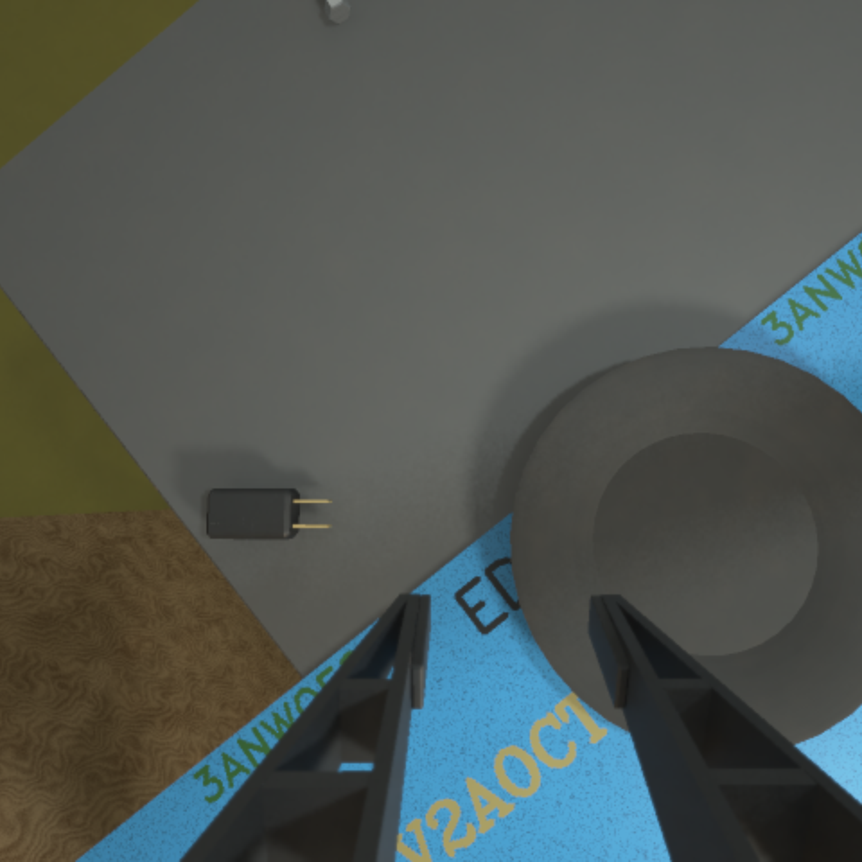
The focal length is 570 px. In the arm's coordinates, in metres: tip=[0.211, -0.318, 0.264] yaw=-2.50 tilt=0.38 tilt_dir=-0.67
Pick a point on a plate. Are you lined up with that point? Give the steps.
Plate: pixel (722, 532)
Spot straight below the gripper: (517, 540)
Error right in the image ≈ 0.103 m
Error up in the image ≈ 0.004 m
Image right, in the arm's axes = (cos(yaw), sin(yaw)) = (cos(-2.50), sin(-2.50)) = (-0.801, -0.598)
Image up, in the arm's axes = (-sin(yaw), cos(yaw)) = (0.598, -0.801)
Move = error right * image right + error up * image up = 0.103 * (-0.801, -0.598) + 0.004 * (0.598, -0.801) = (-0.080, -0.065) m
New position = tip + move = (0.211, -0.318) + (-0.080, -0.065) = (0.131, -0.383) m
Distance to move = sqrt((-0.080)^2 + (-0.065)^2) = 0.103 m
Lined up (within 0.02 m)? 0.103 >= 0.02, so no
